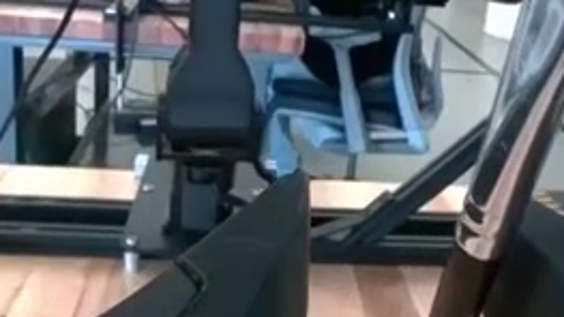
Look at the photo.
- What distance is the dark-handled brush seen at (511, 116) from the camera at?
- 74 mm.
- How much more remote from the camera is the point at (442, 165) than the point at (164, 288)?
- 527 mm.
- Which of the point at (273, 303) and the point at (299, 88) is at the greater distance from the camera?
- The point at (299, 88).
